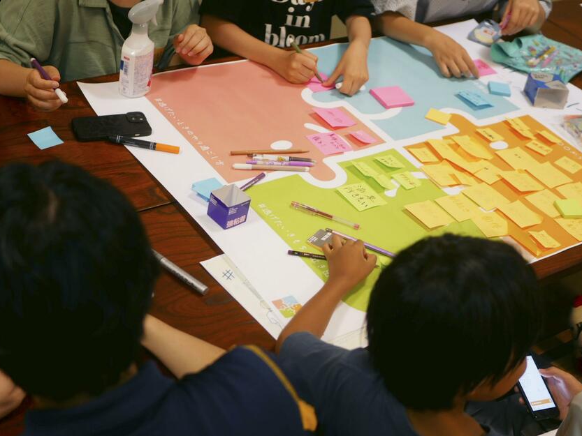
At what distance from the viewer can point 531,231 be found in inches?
53.2

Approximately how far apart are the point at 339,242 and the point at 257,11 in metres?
0.96

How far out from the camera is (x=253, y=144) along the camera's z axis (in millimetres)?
1435

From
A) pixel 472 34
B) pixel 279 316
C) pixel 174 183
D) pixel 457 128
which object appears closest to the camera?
pixel 279 316

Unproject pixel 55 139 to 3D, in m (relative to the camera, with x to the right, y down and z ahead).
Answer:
(-0.47, -0.15, 1.35)

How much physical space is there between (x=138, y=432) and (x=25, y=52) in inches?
44.9

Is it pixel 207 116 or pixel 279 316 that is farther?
pixel 207 116

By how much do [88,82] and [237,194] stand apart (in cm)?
53

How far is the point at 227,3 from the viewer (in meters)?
1.79

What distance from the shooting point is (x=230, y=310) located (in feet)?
3.58

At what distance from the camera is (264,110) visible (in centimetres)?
155

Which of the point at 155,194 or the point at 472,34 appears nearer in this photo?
the point at 155,194

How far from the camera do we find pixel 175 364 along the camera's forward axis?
3.17ft

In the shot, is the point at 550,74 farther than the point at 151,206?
Yes

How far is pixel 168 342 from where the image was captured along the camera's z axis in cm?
97

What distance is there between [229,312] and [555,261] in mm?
640

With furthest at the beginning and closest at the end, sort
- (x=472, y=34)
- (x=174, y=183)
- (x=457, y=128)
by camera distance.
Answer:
1. (x=472, y=34)
2. (x=457, y=128)
3. (x=174, y=183)

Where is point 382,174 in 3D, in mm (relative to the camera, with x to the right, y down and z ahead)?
(193, -91, 1434)

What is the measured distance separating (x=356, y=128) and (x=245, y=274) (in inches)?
22.2

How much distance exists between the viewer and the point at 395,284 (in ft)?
2.77

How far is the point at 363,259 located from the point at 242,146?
1.34ft

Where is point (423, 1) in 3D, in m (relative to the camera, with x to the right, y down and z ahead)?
(0.40, -0.66, 2.05)

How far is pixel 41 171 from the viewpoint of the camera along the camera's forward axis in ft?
1.93
